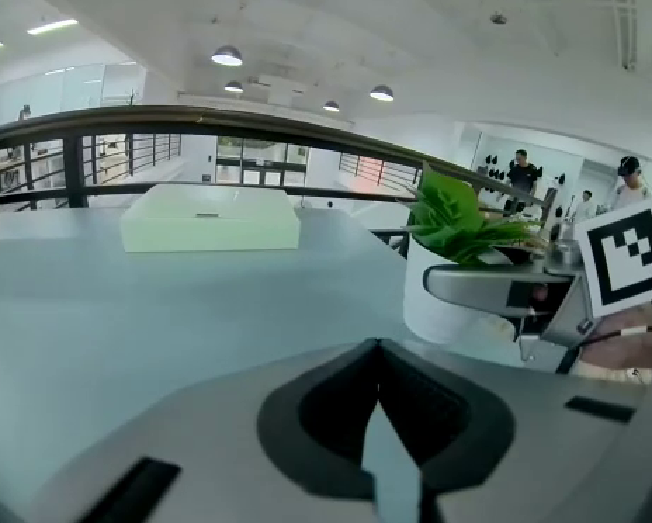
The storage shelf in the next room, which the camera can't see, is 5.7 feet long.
**Question:** Need to know the nearer one: point 236,191 or the plant @ 464,232.
**Answer:** plant @ 464,232

**Question:** Straight-line distance, the plant @ 464,232 to point 384,270 in feet?
**Answer:** 0.8

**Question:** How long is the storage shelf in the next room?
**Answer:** The storage shelf in the next room is 5.7 feet long.

**Question:** Camera-to-point 399,93 range in feet?
**Answer:** 13.6

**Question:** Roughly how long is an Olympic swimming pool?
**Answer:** An Olympic swimming pool is 50 metres long.

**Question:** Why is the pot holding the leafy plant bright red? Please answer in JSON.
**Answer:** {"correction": "The pot is not bright red; it is white."}

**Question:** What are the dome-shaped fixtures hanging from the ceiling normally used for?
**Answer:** They are lamps, normally used to light up the room.

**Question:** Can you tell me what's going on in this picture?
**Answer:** A wide-angle view from a gripper shows a pale tabletop with a light-coloured box and a potted green plant, next to a dark railing in a bright white indoor space with people in the background.

